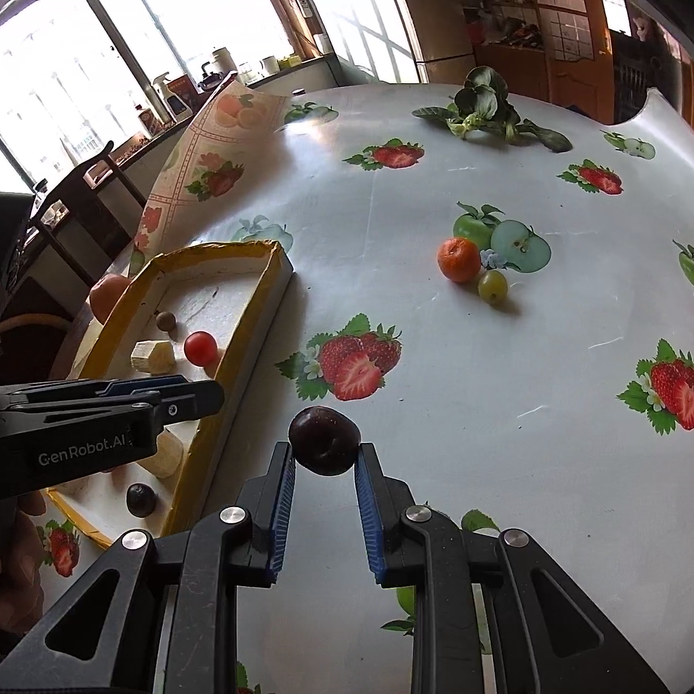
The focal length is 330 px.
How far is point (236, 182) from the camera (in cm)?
40.3
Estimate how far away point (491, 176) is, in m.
0.27
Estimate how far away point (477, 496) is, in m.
0.16
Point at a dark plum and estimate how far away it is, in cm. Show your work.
Pixel: (324, 441)
Edge pixels: (309, 470), (338, 411)
Size in the image = √((338 - 309)² + (470 - 411)²) = 66 px
Real size ≈ 2.4 cm
Distance from the camera = focal length · real size / size in the image = 330 · 2.4 / 66 = 12.0 cm
